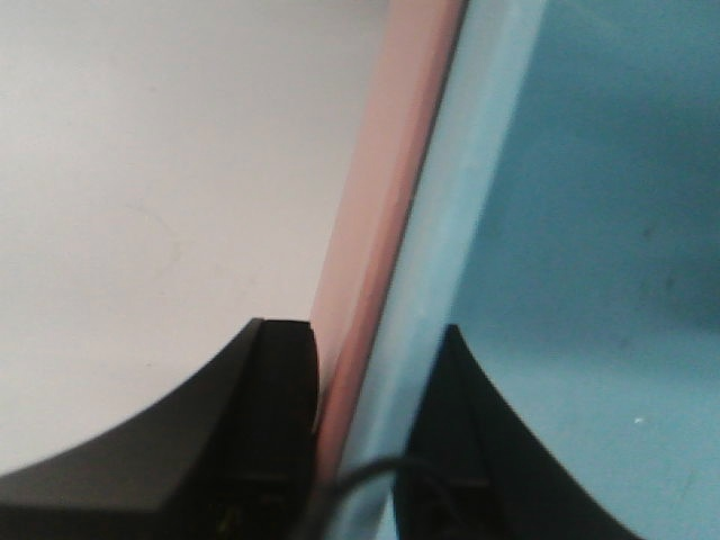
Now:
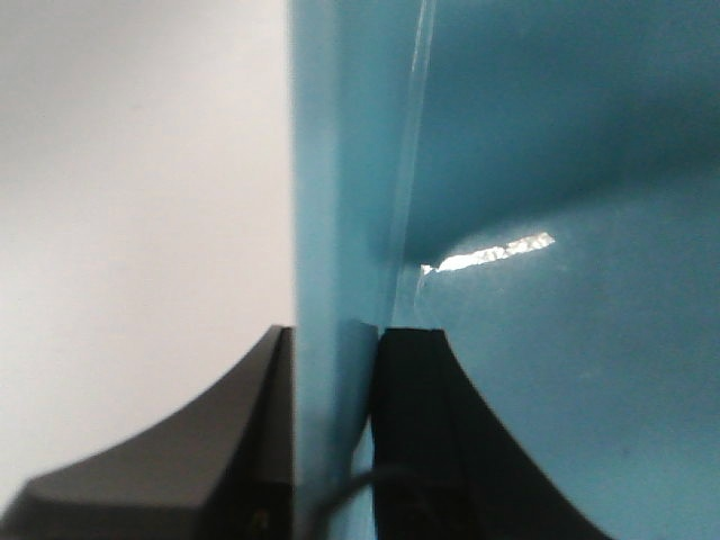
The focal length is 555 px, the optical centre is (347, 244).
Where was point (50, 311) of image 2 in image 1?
[121, 304]
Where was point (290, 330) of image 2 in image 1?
on the gripper
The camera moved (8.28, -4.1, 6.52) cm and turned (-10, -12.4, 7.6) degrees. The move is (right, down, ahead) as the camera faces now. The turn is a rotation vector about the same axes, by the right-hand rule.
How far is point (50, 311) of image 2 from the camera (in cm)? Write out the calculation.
Match in image 1: (121, 304)
Lens distortion: small
Without the rotation = (121, 304) rotated by (10, 12.4, -7.6) degrees = (255, 226)
Parallax in x = 255 - 50 = 205 px
Pixels from centre = 255 - 347 = -92 px
Depth = (focal length × move right - pixels from centre × move ahead) / parallax = (555 × 8.28 - (-92) × 6.52) / 205 = (4595.4 - (-599.84)) / 205 = 5195.24 / 205 = 25.3 cm
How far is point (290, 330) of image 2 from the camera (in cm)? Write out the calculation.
Match in image 1: it moves with the camera, so can't triangulate
Depth ≈ 11.8 cm
